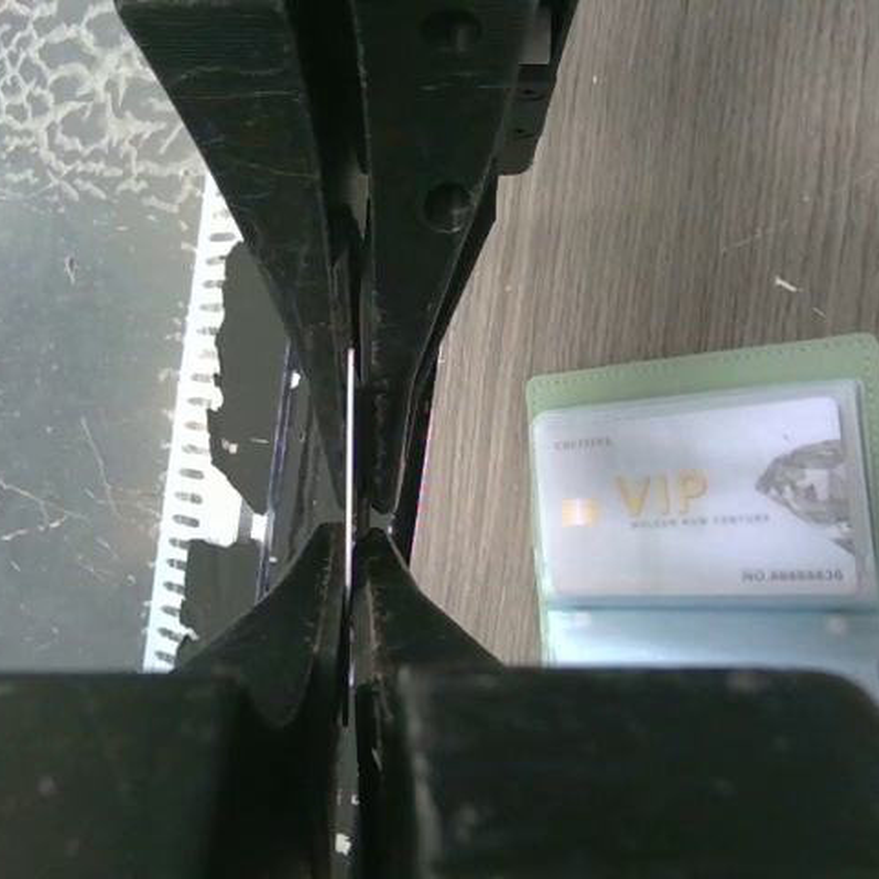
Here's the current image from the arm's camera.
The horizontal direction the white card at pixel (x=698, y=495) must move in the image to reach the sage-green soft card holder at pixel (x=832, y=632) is right.
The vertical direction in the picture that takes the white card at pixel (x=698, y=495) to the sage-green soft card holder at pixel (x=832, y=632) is down.
